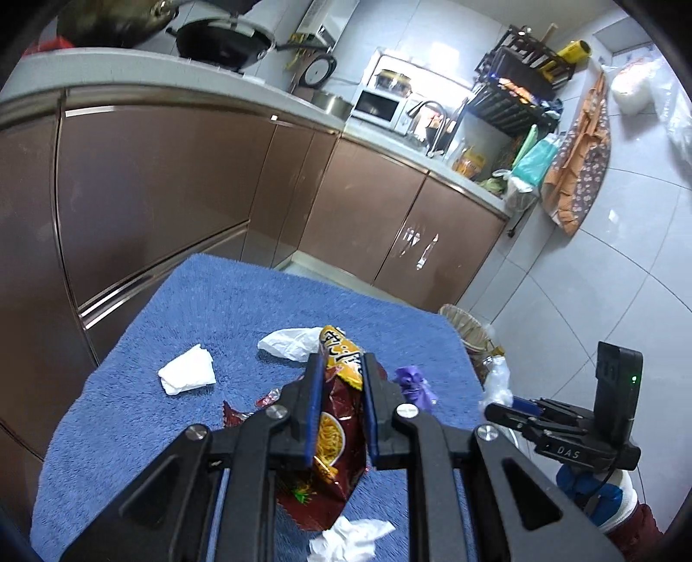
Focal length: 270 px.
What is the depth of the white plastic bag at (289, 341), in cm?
35.7
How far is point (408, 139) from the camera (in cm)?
143.1
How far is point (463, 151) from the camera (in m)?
1.392
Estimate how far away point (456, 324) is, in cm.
114.3
